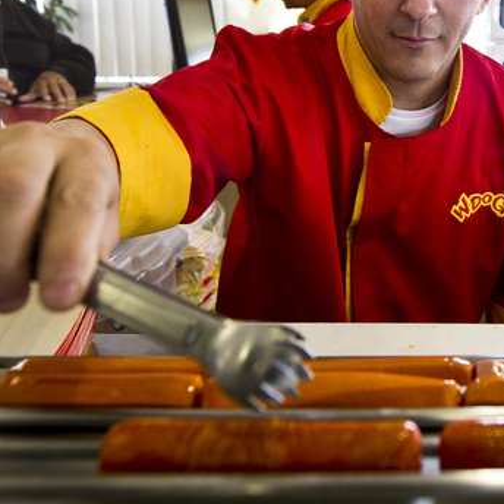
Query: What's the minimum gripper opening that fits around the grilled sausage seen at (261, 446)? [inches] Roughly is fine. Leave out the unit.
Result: 1
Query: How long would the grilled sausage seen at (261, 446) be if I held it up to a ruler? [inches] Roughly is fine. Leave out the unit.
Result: 6
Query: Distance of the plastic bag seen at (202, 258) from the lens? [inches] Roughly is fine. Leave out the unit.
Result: 47
